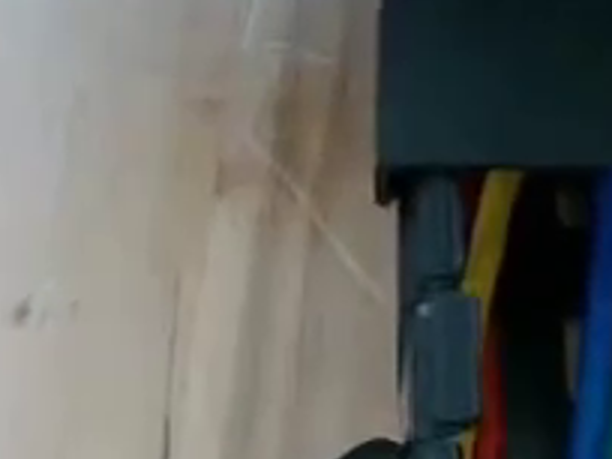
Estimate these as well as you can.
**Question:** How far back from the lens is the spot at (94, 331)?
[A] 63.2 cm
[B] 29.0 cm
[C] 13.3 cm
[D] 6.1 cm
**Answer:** C

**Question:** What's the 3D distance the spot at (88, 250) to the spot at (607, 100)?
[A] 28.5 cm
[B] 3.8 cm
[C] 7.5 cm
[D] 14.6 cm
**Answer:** C

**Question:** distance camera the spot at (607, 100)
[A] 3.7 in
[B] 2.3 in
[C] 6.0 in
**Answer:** A

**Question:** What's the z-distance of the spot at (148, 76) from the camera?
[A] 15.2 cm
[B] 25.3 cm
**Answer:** A

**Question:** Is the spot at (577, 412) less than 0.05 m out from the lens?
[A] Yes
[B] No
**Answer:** B

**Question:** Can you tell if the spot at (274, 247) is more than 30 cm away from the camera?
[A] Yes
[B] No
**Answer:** B

